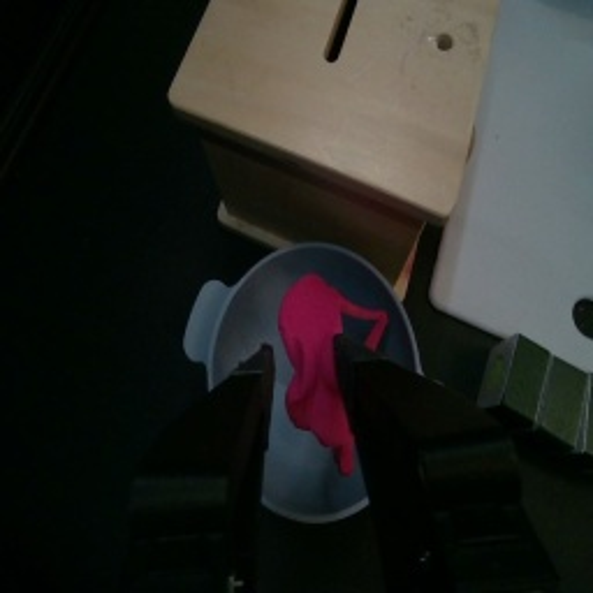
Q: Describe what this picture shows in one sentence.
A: A dim view past two dark gripper fingers shows a crumpled pink cloth-like item in a grey bowl, with a slotted wooden box, a white board and some green blocks nearby.
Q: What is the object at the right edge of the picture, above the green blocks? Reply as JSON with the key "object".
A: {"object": "white cutting board"}
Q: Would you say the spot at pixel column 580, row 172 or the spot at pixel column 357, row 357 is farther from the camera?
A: the spot at pixel column 580, row 172
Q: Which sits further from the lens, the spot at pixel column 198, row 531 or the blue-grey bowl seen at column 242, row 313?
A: the blue-grey bowl seen at column 242, row 313
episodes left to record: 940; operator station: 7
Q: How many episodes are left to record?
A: 940 episodes
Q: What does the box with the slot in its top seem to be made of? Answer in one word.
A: Wood
